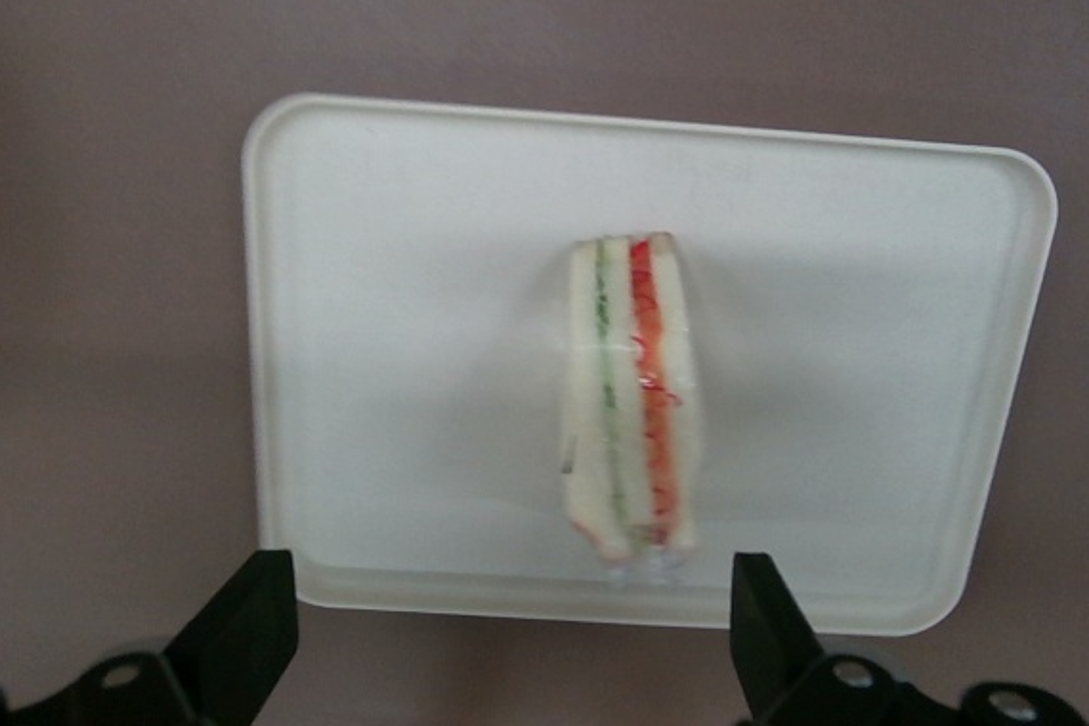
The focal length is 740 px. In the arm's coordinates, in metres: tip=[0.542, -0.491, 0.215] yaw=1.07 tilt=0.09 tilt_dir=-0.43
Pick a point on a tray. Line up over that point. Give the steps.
Tray: pixel (864, 274)
Where the gripper would land: (544, 323)
Offset right in the image ≈ 0.157 m
Offset up in the image ≈ 0.023 m
Image right, in the arm's axes = (cos(yaw), sin(yaw)) = (cos(1.07), sin(1.07)) = (0.480, 0.877)
Image up, in the arm's axes = (-sin(yaw), cos(yaw)) = (-0.877, 0.480)
Move = offset right × image right + offset up × image up = 0.157 × (0.480, 0.877) + 0.023 × (-0.877, 0.480) = (0.055, 0.149) m
Goal = tip + move = (0.542, -0.491) + (0.055, 0.149) = (0.597, -0.342) m
Length of the move = √(0.055² + 0.149²) = 0.159 m
Lined up before the move (within 0.02 m)? 0.159 ≥ 0.02, so no
